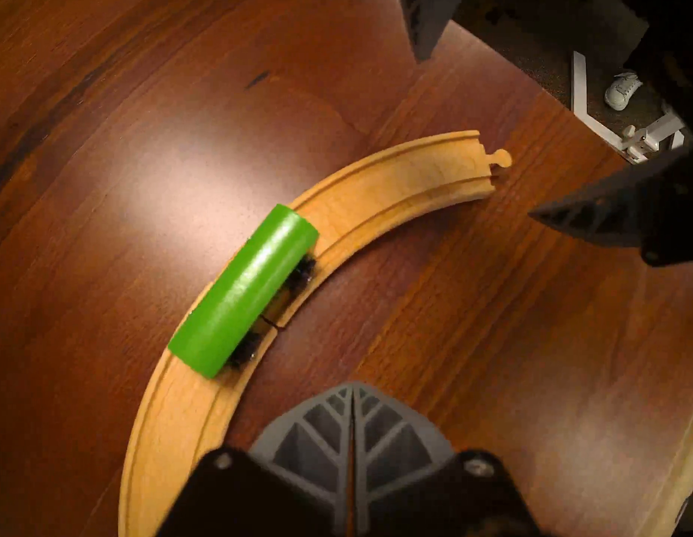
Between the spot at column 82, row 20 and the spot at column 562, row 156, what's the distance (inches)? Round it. 13 in
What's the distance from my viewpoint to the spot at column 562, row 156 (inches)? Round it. 9 in
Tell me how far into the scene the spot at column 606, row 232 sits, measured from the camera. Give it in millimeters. 109 mm
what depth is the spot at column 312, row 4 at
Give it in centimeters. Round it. 23 cm
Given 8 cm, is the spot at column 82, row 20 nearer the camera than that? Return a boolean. false
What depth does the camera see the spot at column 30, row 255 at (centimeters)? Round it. 17 cm
